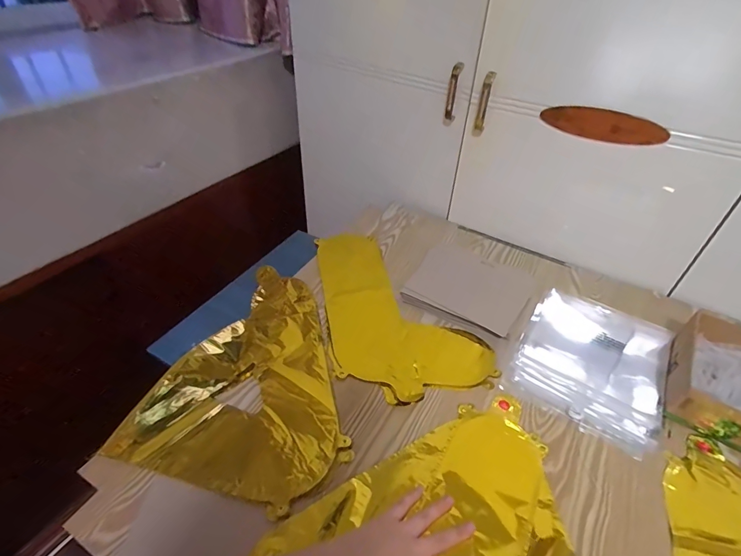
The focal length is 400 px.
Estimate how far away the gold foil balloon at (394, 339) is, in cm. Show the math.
Opposite edges: (318, 238), (477, 386)
Real size ≈ 37.8 cm
Size in pixels = √((477 − 318)² + (386 − 238)²) = 217 px
Distance from the camera = focal length × real size / size in pixels = 400 × 37.8 / 217 = 69.7 cm
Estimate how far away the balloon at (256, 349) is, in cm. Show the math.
Opposite edges: (303, 282), (136, 466)
Real size ≈ 36.3 cm
Size in pixels = √((303 − 136)² + (466 − 282)²) = 248 px
Distance from the camera = focal length × real size / size in pixels = 400 × 36.3 / 248 = 58.5 cm
